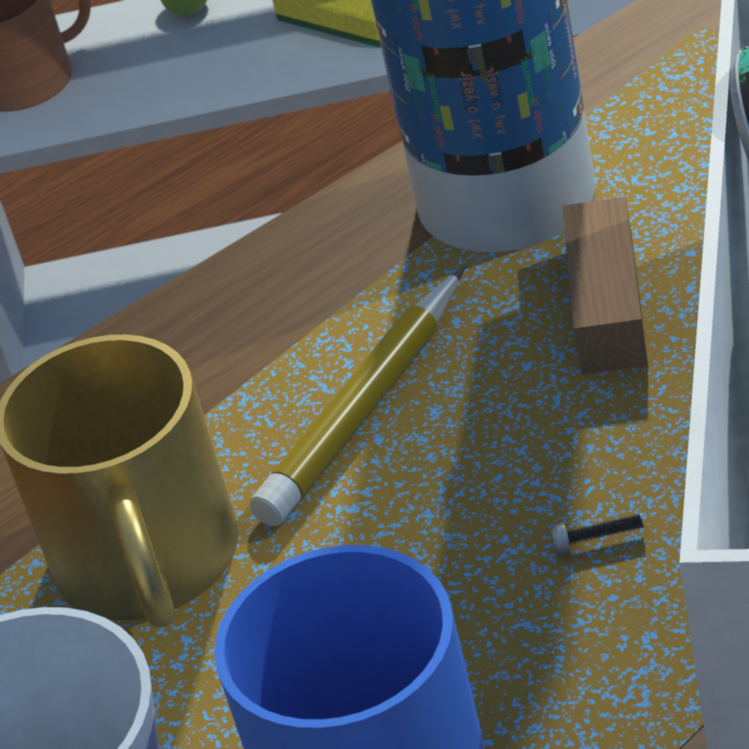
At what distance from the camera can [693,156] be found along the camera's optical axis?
103.9 centimetres

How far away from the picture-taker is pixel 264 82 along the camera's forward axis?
204.5 cm

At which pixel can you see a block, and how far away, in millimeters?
(604, 286), 950 millimeters

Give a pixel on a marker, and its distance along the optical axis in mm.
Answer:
(350, 406), 942 mm

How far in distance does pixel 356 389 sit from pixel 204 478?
0.090m

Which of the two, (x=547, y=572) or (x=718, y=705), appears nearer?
(x=718, y=705)

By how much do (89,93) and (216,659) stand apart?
1386 mm

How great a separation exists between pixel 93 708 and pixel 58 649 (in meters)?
0.025

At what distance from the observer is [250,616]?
0.768 m

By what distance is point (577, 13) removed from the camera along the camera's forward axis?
2.035 meters

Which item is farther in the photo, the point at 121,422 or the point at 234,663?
the point at 121,422

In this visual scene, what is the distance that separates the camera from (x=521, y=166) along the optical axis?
3.242 ft

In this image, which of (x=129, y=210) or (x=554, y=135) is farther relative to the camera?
(x=129, y=210)

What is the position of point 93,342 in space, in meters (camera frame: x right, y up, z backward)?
(-0.102, 0.012, -0.899)

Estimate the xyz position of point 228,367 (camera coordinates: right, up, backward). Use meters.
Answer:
(-0.059, 0.003, -0.993)

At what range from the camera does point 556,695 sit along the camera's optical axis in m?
0.834

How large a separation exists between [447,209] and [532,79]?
0.237 feet

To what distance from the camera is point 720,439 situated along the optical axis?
31.08 inches

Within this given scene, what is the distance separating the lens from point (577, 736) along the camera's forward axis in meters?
0.820
